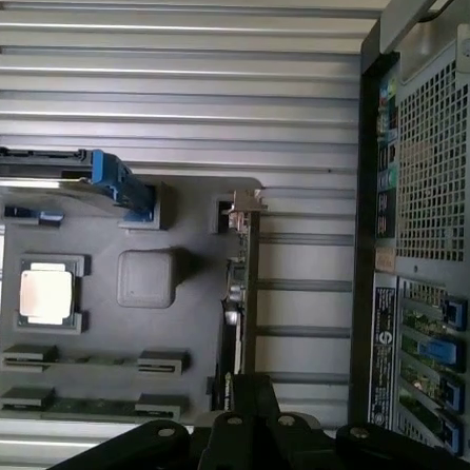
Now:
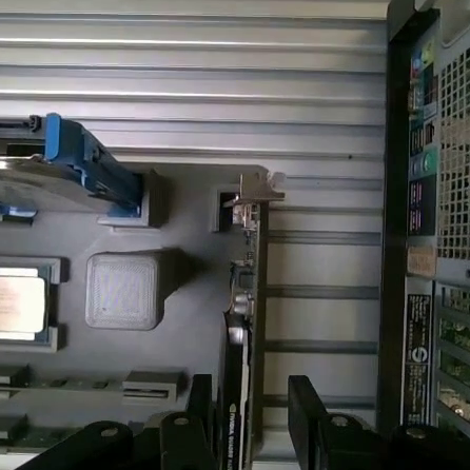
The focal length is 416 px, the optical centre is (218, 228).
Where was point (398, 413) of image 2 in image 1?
[367, 387]
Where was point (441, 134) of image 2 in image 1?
[400, 155]
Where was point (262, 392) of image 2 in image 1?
[254, 368]
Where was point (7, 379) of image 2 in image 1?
[41, 356]
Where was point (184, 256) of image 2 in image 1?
[188, 254]
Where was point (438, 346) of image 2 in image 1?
[400, 330]
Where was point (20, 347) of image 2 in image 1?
[50, 329]
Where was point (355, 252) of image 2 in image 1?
[333, 251]
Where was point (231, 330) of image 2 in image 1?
[227, 314]
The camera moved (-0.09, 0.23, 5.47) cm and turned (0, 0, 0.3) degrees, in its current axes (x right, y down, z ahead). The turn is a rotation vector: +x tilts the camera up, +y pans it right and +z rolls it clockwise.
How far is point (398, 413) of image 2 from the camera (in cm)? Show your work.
In image 1: (367, 387)
Lens distortion: small
Corrected for the turn = (367, 387) rotated by (0, 0, -0.3) degrees = (368, 386)
Shift in x = 368 - 398 = -30 px
Pixels from centre = 368 - 218 = 150 px
Depth = (focal length * move right - pixels from centre * move ahead) / shift = (416 * (-0.09) - 150 * 5.47) / (-30) = (-37.44 - 820.5) / (-30) = -857.94 / (-30) = 28.6 cm
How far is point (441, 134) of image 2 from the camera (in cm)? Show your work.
In image 1: (400, 155)
Lens distortion: small
Corrected for the turn = (400, 155) rotated by (0, 0, -0.3) degrees = (400, 154)
Shift in x = 400 - 441 = -41 px
Pixels from centre = 400 - 218 = 182 px
Depth = (focal length * move right - pixels from centre * move ahead) / shift = (416 * (-0.09) - 182 * 5.47) / (-41) = (-37.44 - 995.54) / (-41) = -1032.98 / (-41) = 25.2 cm
